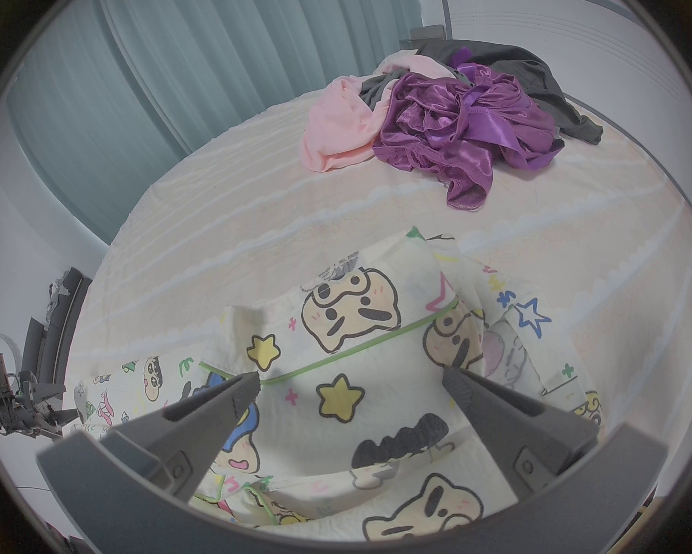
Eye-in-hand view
point x=385, y=140 vs point x=337, y=371 farther:
Point x=385, y=140
shallower of point x=305, y=112 and point x=207, y=224:
Point x=207, y=224
distance camera to point x=228, y=195:
27cm
